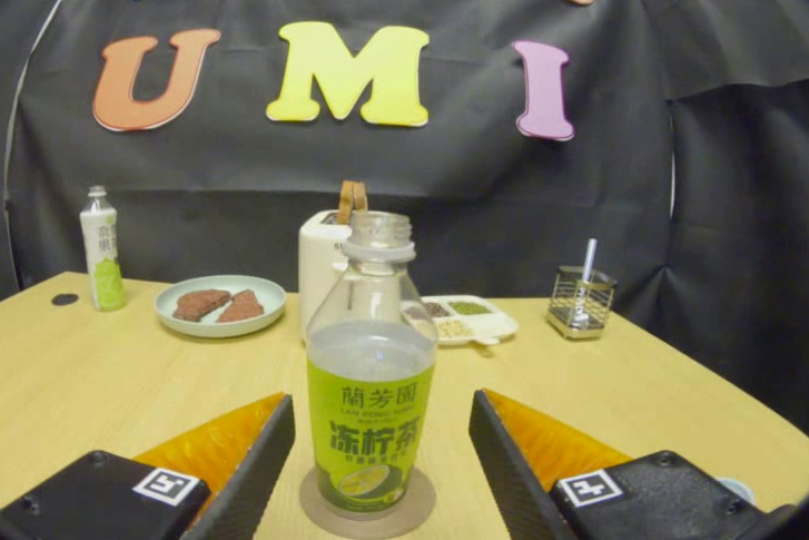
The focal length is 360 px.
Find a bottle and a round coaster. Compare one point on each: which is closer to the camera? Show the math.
Bottle: pixel (372, 337), depth ≈ 14.5 cm
Round coaster: pixel (411, 510), depth ≈ 17.8 cm
Comparison: 14.5 < 17.8
Closer to the camera: bottle
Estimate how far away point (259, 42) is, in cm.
61.3
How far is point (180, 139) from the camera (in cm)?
62.4
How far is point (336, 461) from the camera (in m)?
0.15
